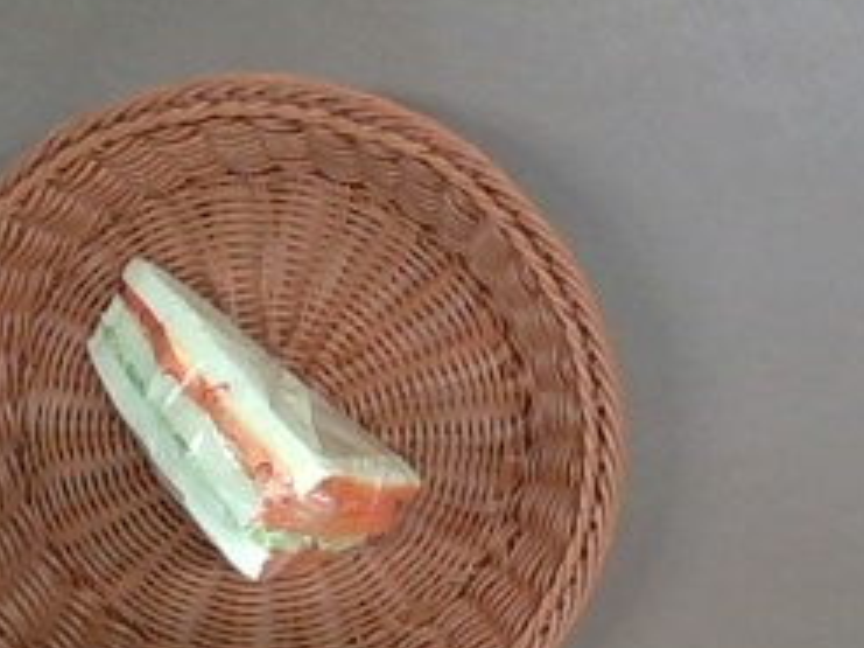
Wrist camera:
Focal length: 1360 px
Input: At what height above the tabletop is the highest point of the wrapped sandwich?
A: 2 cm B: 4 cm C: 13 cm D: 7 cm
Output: C
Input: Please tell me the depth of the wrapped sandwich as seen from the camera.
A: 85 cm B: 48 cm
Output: B
